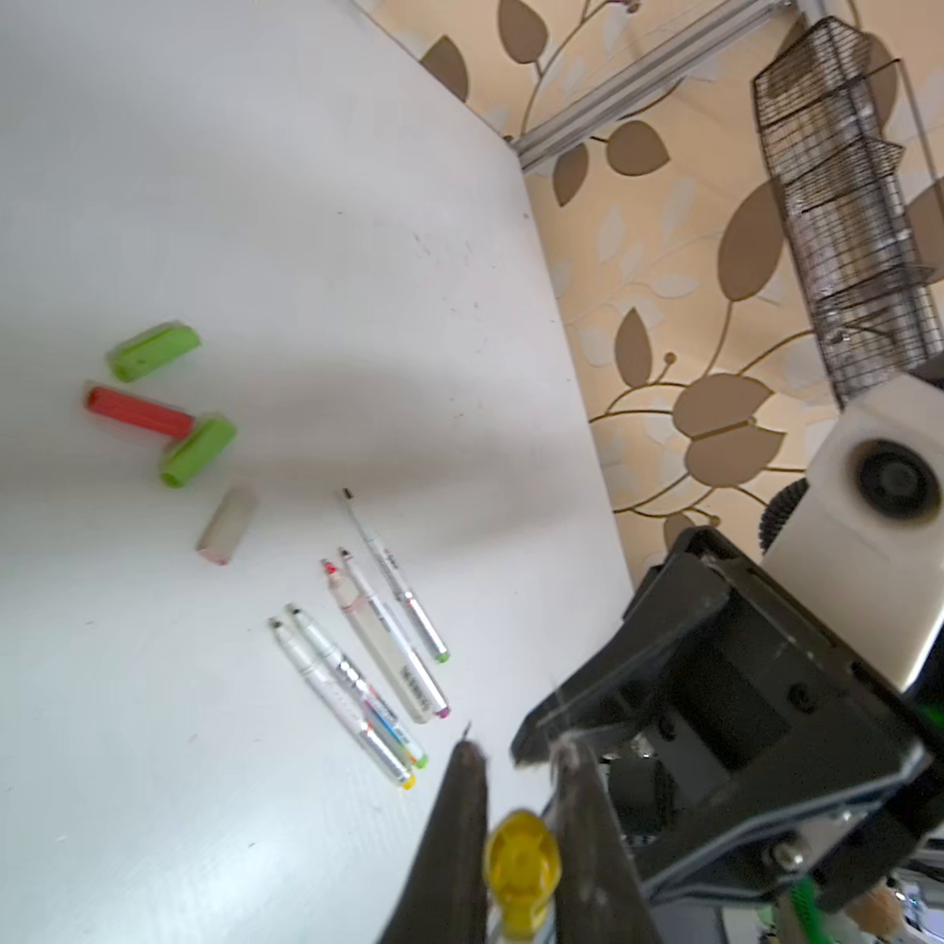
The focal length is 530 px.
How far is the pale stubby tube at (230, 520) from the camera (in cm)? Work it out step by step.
Physical span ≈ 3.9 cm
Endpoints: (208, 561), (249, 488)
Span in the image = √((249 - 208)² + (561 - 488)²) = 84 px
Depth = focal length × physical span / span in the image = 530 × 3.9 / 84 = 24.6 cm
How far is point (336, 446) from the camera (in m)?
0.336
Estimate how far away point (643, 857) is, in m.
0.123
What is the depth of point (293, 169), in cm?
36.2
